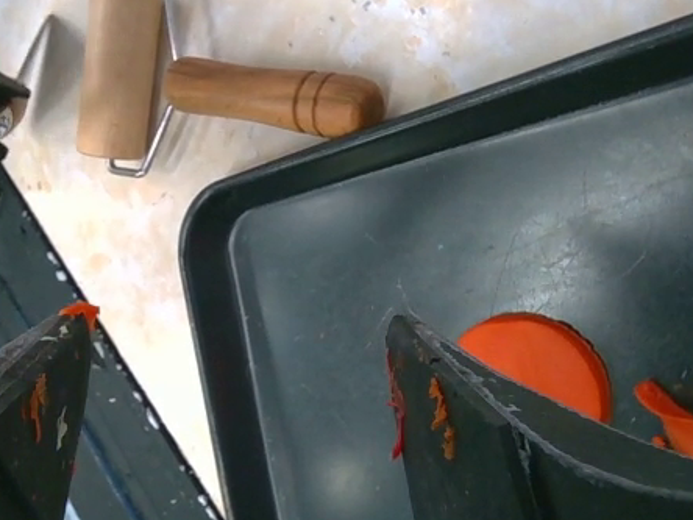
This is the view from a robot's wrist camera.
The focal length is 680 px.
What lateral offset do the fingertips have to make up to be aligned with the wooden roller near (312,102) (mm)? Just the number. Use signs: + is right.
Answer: 31
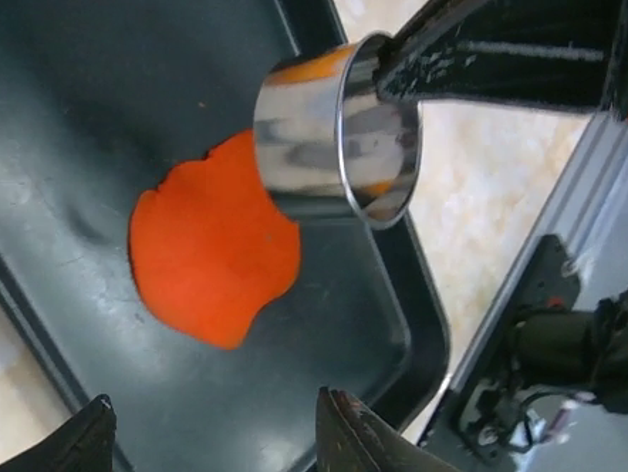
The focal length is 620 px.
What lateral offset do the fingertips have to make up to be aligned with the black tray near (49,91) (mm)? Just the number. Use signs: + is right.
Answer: -79
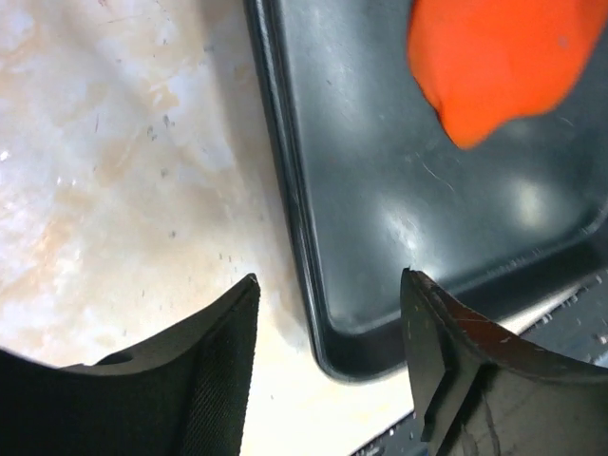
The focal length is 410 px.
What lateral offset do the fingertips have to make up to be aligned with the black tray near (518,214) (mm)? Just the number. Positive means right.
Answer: 108
